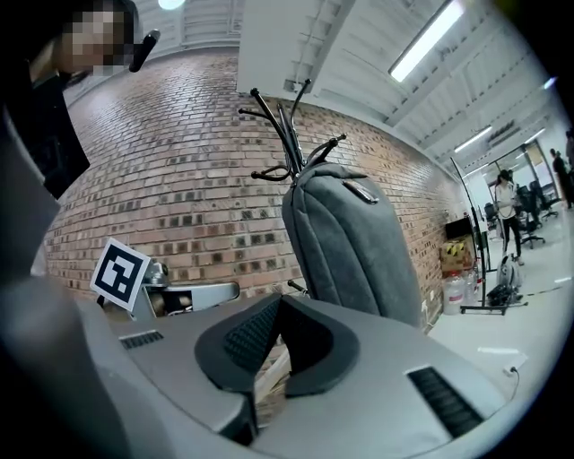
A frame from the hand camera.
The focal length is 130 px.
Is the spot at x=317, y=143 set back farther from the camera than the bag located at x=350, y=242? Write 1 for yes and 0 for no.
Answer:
1
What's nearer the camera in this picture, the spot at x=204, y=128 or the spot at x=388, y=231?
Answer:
The spot at x=388, y=231
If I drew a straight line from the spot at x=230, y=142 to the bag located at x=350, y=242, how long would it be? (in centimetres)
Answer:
~84.8 centimeters
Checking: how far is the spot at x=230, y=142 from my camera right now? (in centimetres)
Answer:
~69.4 centimeters
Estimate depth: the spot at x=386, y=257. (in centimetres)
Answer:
~15.2 centimeters
